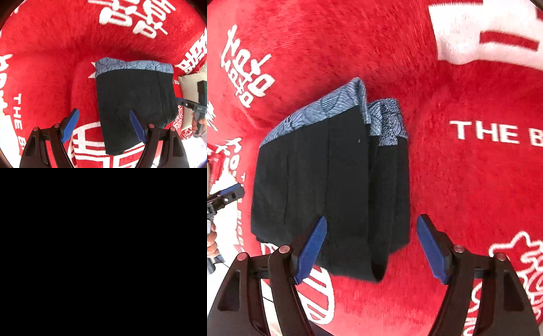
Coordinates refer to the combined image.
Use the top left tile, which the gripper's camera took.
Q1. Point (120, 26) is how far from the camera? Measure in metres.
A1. 0.125 metres

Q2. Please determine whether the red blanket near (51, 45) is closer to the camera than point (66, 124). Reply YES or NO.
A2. NO

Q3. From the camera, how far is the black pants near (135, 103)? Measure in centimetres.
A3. 14.9 centimetres

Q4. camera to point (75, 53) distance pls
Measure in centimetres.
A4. 19.8 centimetres

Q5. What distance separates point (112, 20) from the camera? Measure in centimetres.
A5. 11.2 centimetres

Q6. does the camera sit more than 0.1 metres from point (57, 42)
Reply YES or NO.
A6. YES

